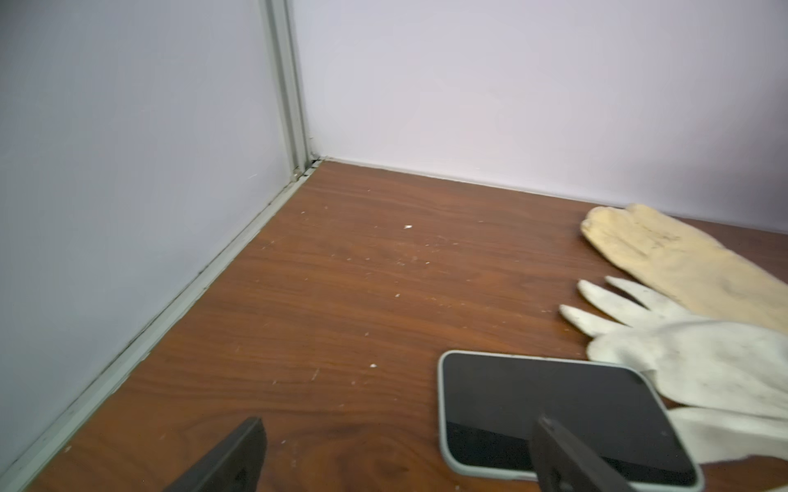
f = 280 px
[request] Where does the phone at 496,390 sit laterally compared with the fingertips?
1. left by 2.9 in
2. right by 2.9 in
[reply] 2
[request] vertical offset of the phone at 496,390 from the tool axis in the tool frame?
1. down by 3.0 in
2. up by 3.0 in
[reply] 1
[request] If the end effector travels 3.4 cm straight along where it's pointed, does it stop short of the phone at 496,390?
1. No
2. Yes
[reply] 2
